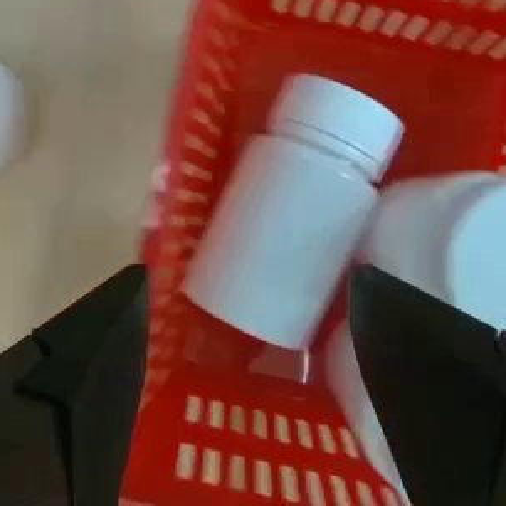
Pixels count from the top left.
If this photo were printed on thin paper and viewed from the back against a light, which side would the round white cap @ 340,118 be on, left or right?
1. left
2. right
Answer:
1. left
In a list sorted by decreasing x-coordinate, would an object exactly at the image centre come before or after the round white cap @ 340,118?
1. before
2. after
Answer:
2. after
